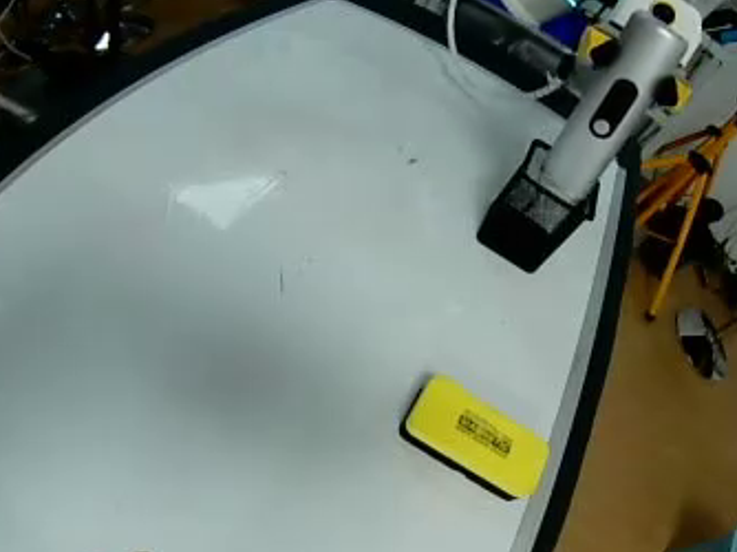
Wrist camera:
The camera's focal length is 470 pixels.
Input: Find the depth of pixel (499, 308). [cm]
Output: About 41.6 cm
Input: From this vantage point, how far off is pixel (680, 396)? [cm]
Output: About 147.3 cm
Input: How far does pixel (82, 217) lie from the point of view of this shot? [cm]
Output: About 36.0 cm
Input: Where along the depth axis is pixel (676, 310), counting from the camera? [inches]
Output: About 69.0 in
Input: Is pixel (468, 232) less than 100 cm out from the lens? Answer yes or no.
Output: Yes
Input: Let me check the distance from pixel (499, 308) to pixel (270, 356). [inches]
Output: About 8.4 in
